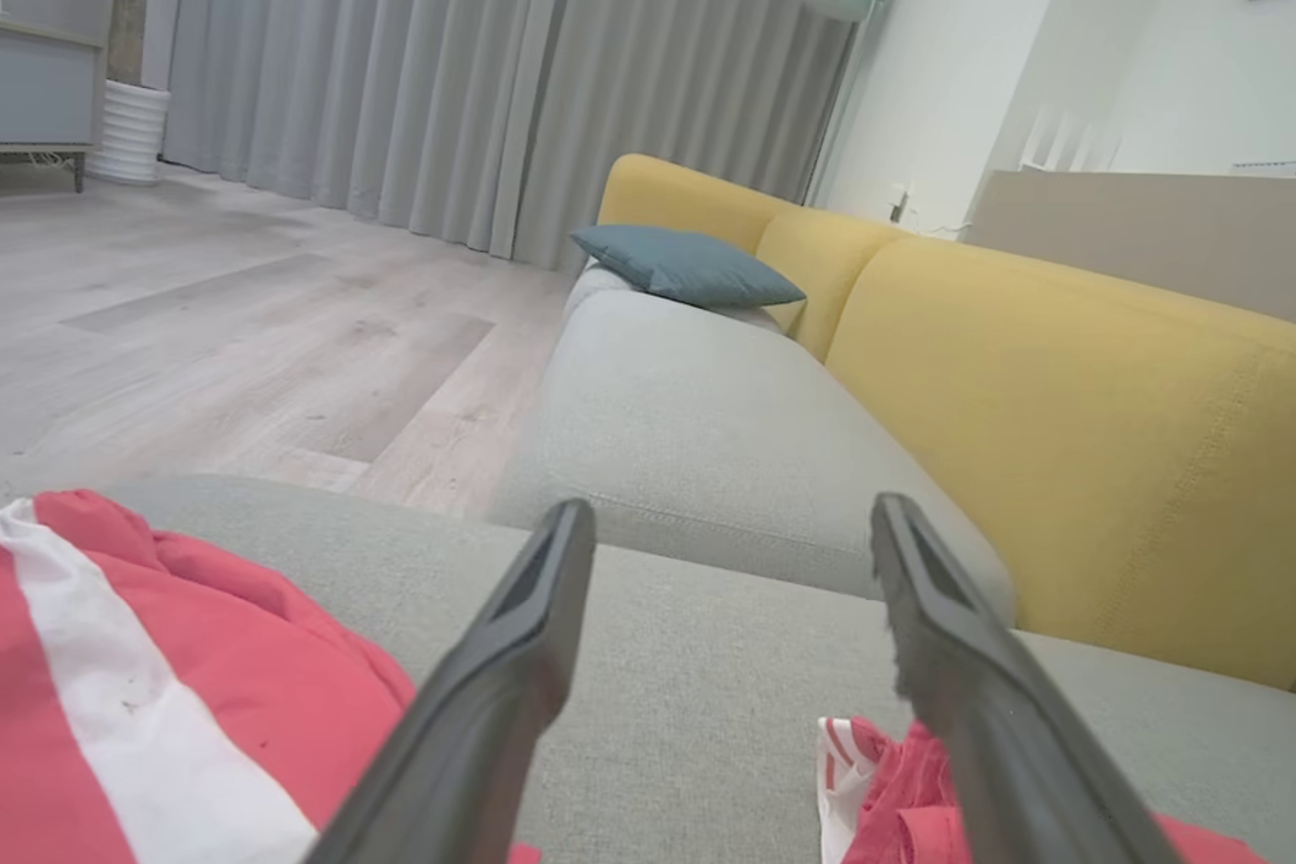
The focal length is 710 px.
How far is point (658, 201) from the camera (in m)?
2.800
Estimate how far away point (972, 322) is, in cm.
110.1
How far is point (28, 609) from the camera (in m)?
0.239
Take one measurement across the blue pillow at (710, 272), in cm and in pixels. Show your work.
Real span ≈ 64.0 cm
Opposite edges: (572, 235), (803, 298)
Span in the image = √((803 − 572)² + (298 − 235)²) = 239 px
